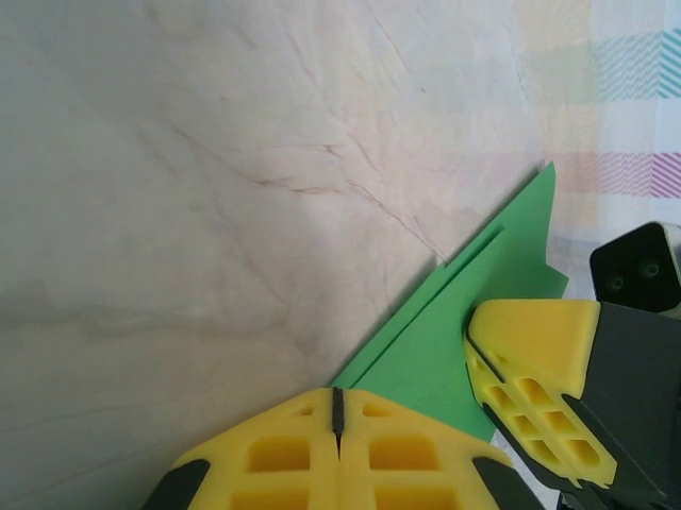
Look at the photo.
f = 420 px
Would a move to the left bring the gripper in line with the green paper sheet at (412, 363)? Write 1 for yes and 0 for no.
0
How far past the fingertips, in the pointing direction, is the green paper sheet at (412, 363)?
3.1 centimetres
